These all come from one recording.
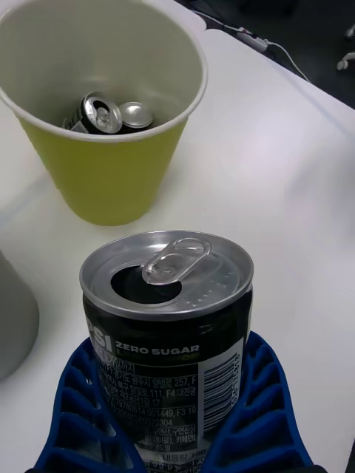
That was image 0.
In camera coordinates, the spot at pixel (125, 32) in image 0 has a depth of 0.344 m.
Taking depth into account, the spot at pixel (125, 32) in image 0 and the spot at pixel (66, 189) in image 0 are 0.201 m apart.
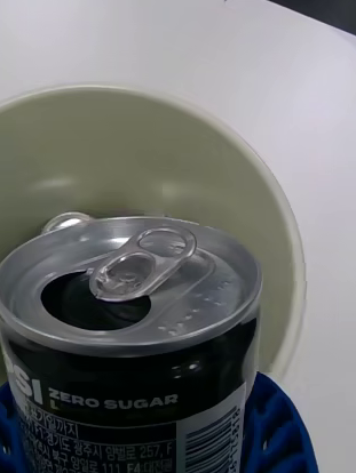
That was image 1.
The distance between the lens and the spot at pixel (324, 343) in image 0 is 0.447 m.
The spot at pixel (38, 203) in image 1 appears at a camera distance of 0.319 m.
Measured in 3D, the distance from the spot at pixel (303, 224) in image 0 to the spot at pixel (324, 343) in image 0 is 0.202 m.
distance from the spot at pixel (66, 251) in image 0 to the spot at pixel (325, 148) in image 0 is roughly 0.546 m
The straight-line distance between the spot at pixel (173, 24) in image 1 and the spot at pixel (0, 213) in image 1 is 0.415 m.
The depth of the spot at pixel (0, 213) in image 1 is 0.295 m.
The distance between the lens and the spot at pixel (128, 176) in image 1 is 0.314 m.
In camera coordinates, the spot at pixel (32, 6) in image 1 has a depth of 0.578 m.
